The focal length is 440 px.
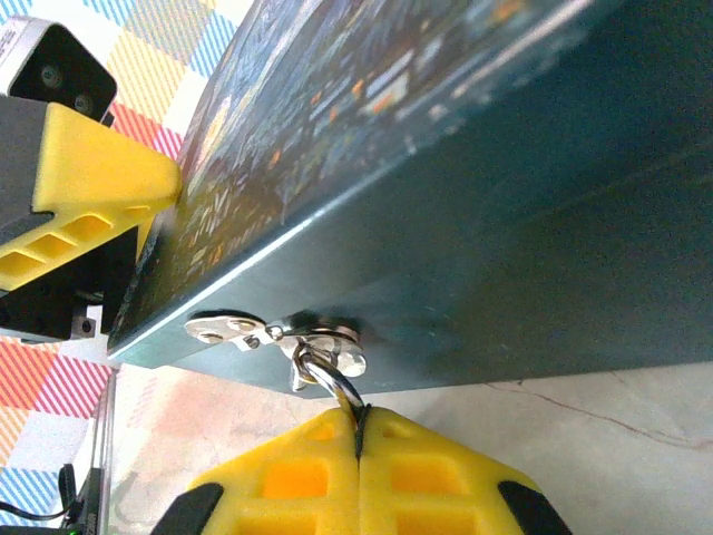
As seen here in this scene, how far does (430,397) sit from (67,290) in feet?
0.53

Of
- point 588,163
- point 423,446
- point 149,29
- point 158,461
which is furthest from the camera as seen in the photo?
point 149,29

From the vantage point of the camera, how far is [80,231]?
0.13 m

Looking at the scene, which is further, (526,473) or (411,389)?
(411,389)

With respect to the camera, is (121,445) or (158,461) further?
(121,445)

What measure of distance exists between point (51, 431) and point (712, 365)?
76.3 cm

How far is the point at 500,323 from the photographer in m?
0.07

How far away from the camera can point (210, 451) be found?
23.5 cm

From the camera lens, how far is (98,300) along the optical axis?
0.680 ft

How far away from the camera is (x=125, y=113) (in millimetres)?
578

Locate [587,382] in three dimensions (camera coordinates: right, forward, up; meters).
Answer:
(0.049, 0.090, -0.024)

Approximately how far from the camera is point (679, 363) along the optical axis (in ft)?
0.25

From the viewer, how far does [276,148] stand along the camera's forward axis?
0.07m

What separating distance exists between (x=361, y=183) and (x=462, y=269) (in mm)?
23

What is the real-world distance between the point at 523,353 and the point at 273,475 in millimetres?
52

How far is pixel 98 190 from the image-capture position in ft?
0.41

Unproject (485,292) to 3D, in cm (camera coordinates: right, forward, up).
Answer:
(2.0, 6.6, -0.4)

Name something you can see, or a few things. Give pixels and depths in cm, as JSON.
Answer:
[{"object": "padlock", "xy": [331, 376], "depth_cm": 9.0}]
